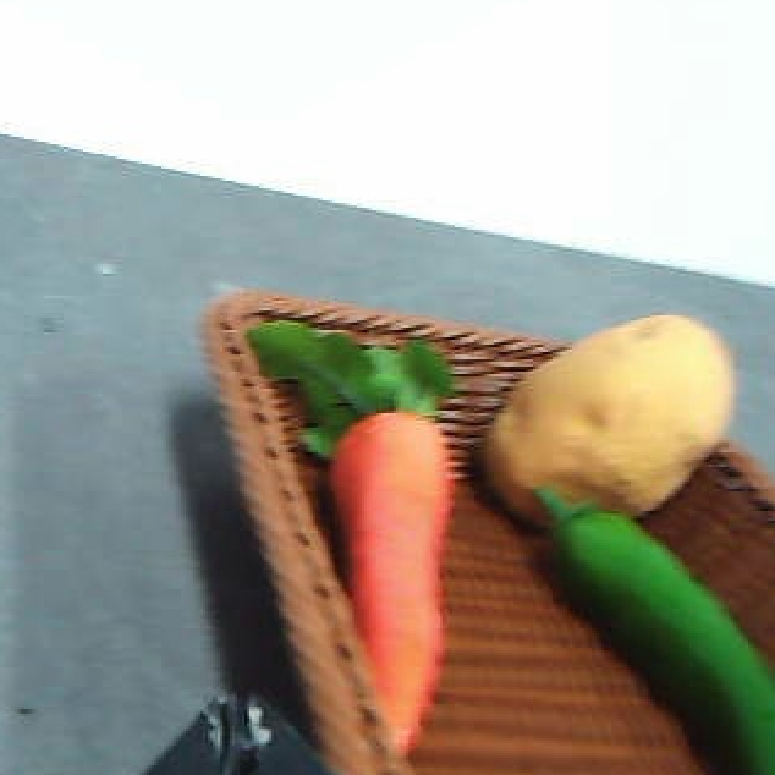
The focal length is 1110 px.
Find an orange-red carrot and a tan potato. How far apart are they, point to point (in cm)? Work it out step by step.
Orange-red carrot: at (392, 548), depth ≈ 32.4 cm
Tan potato: at (612, 414), depth ≈ 37.6 cm
Offset in the image plane ≈ 9.2 cm
Depth offset = 37.6 - 32.4 = 5.2 cm
Straight-line distance = √(offset in the image plane² + depth offset²) = √(9.2² + 5.2²) = 10.6 cm
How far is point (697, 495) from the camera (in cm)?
39.4
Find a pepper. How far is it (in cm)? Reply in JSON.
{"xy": [697, 671], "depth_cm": 32.8}
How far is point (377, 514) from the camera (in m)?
0.337
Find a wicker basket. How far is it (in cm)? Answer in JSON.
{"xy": [282, 561], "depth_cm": 27.1}
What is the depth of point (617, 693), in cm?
34.4
